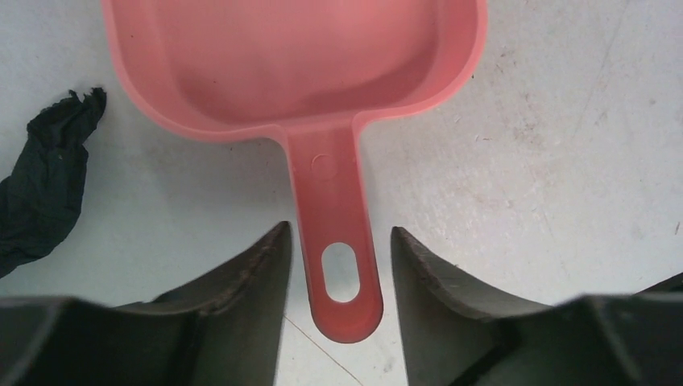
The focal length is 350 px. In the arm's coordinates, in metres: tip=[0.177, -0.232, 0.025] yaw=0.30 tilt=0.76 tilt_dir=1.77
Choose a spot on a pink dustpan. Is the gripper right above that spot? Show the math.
Pink dustpan: pixel (285, 70)
Spot straight below the gripper: (339, 235)
Offset right in the picture ≈ -0.023 m
Offset up in the picture ≈ 0.072 m
Picture right, in the arm's axes = (cos(yaw), sin(yaw)) = (cos(0.30), sin(0.30)) = (0.955, 0.296)
Picture up, in the arm's axes = (-sin(yaw), cos(yaw)) = (-0.296, 0.955)
Move = offset right × picture right + offset up × picture up = -0.023 × (0.955, 0.296) + 0.072 × (-0.296, 0.955) = (-0.043, 0.062) m
Target = tip + move = (0.177, -0.232) + (-0.043, 0.062) = (0.134, -0.170) m
Length of the move = √((-0.043)² + 0.062²) = 0.075 m
Lined up (within 0.02 m)? 0.075 ≥ 0.02, so no
